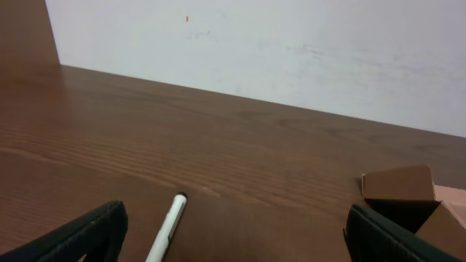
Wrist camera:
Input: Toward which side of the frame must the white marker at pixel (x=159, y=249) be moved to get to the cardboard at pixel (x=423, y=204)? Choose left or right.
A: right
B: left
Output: A
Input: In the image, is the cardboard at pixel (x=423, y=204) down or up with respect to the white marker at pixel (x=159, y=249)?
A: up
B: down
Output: A
